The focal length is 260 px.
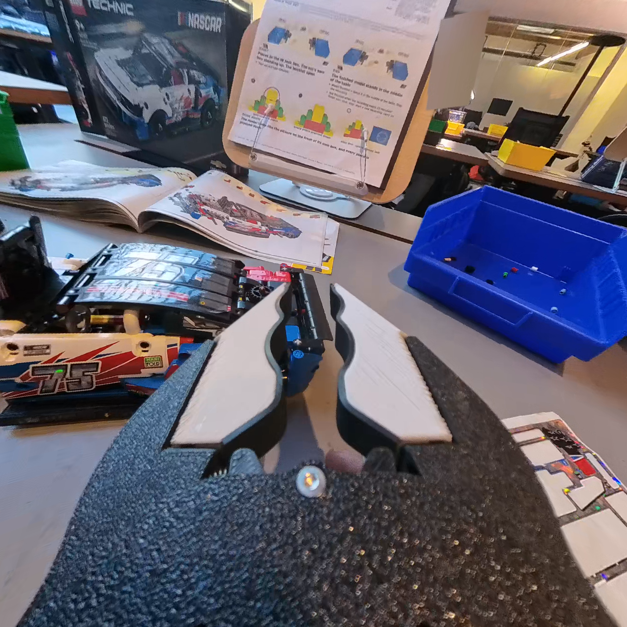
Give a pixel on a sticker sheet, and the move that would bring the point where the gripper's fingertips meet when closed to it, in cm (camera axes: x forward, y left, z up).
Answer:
[583, 502], offset (2.6, -18.4, -14.2)

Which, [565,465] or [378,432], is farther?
[565,465]

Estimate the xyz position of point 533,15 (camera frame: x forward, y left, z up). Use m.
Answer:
(4.240, -3.550, 4.803)

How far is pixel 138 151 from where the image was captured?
623 mm

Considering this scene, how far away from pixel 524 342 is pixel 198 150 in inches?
27.05

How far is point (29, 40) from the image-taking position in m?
2.191

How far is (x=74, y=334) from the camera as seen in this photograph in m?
0.155

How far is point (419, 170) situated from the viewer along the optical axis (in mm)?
1638

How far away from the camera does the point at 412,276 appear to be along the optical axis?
13.74 inches

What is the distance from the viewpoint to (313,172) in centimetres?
44.2

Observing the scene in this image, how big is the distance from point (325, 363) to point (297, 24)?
555mm

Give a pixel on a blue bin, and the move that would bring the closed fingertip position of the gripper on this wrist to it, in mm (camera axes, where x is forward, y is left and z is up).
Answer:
(529, 322), offset (121, -225, -23)

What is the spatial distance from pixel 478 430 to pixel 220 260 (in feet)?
0.675

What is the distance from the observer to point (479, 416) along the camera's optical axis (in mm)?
69

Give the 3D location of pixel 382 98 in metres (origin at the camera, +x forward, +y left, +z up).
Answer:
(0.427, -0.113, 0.349)

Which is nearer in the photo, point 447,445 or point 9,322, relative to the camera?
point 447,445

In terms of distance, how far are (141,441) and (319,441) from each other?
140 mm

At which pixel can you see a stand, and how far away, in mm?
[396,171], 441 mm

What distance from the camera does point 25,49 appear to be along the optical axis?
2229 mm

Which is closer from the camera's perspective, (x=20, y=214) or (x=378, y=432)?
(x=378, y=432)
